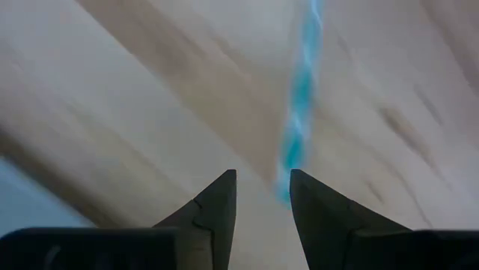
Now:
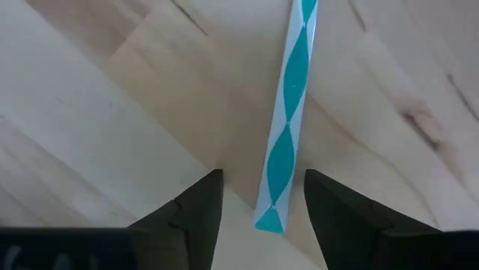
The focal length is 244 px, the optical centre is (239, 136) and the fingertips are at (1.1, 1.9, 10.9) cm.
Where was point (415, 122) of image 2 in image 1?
[395, 125]
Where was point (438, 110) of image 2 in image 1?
[411, 116]
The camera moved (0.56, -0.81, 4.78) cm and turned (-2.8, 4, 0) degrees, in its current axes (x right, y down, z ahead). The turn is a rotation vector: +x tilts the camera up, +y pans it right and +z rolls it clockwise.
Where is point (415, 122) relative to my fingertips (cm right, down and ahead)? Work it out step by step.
In image 1: (395, 125)
Lens distortion: small
Corrected for the turn = (395, 125) rotated by (2.8, -4, 0) degrees = (372, 114)
Parallax in x = 372 - 415 = -43 px
Pixels from centre = 372 - 239 = 133 px
Depth = (focal length · move right - pixels from centre · move ahead) / parallax = (244 · 0.56 - 133 · 4.78) / (-43) = (136.64 - 635.74) / (-43) = -499.1 / (-43) = 11.6 cm
Right of the camera = (x - centre x) · depth / focal length = (415 - 239) · 11.6 / 244 = 8.4 cm
Down from the camera = (y - centre y) · depth / focal length = (122 - 136) · 11.6 / 244 = -0.7 cm
Offset = (right, down, depth) - fingertips = (8.4, -0.7, 11.6) - (1.1, 1.9, 10.9) = (7.3, -2.6, 0.7) cm
Between the fingers? no
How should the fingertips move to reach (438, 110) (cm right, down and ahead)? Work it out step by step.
In image 1: (411, 116)
Lens distortion: small
Corrected for the turn = (411, 116) rotated by (2.8, -4, 0) degrees = (387, 105)
Parallax in x = 387 - 438 = -51 px
Pixels from centre = 387 - 239 = 148 px
Depth = (focal length · move right - pixels from centre · move ahead) / parallax = (244 · 0.56 - 148 · 4.78) / (-51) = (136.64 - 707.44) / (-51) = -570.8 / (-51) = 11.2 cm
Right of the camera = (x - centre x) · depth / focal length = (438 - 239) · 11.2 / 244 = 9.1 cm
Down from the camera = (y - centre y) · depth / focal length = (110 - 136) · 11.2 / 244 = -1.2 cm
Offset = (right, down, depth) - fingertips = (9.1, -1.2, 11.2) - (1.1, 1.9, 10.9) = (8.0, -3.1, 0.3) cm
Between the fingers? no
